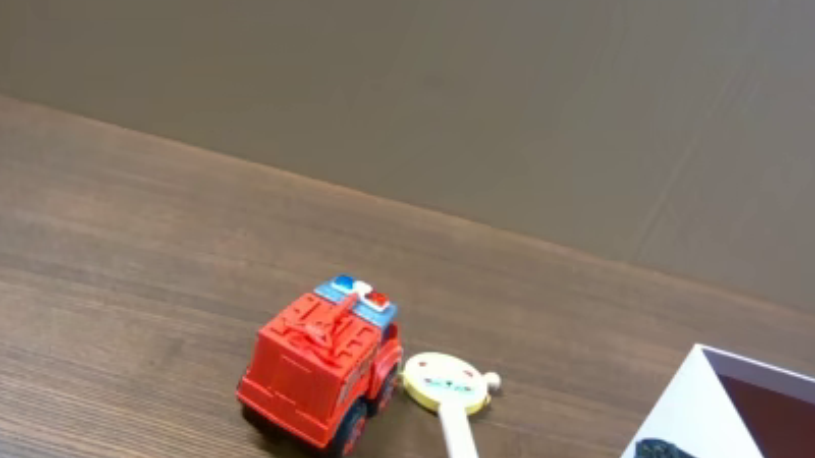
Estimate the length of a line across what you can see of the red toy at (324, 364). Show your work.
True size ≈ 8.4 cm
Edges: (285, 431), (371, 287)
Apparent size = √((371 − 285)² + (431 − 287)²) = 168 px
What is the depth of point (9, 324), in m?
0.363
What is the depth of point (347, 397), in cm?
31.1
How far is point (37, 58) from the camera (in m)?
0.612
